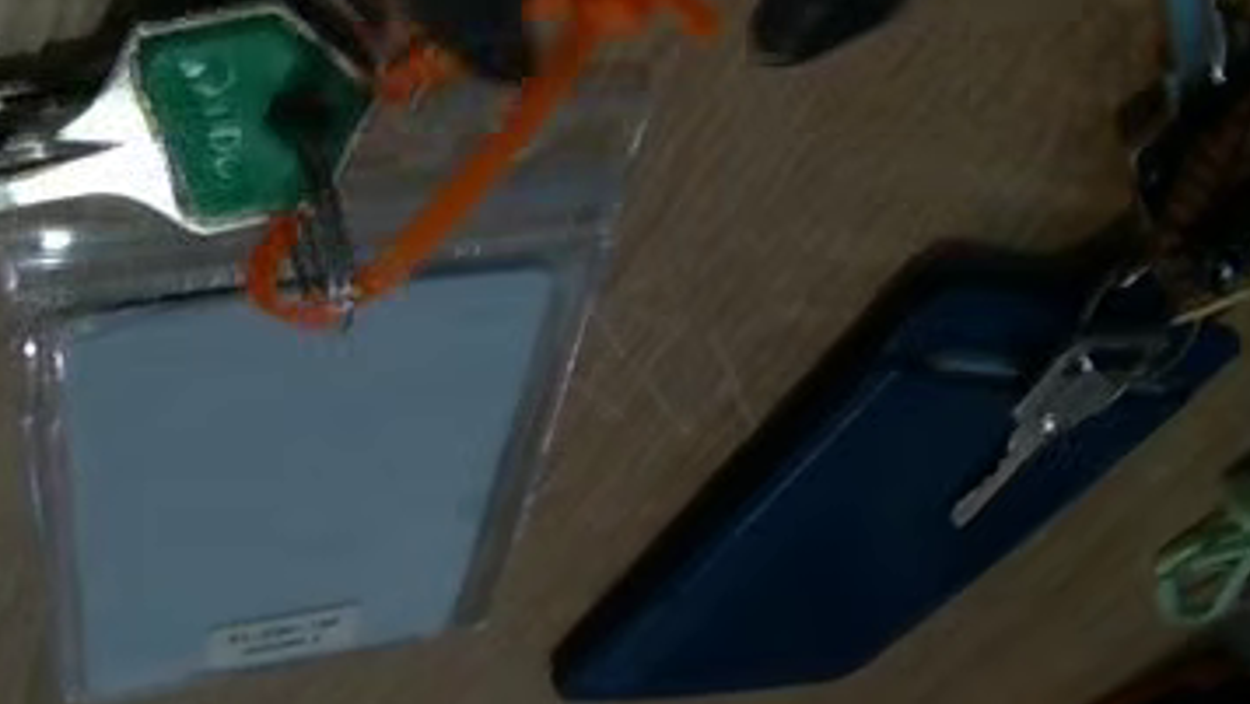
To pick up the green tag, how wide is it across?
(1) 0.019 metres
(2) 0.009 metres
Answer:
1
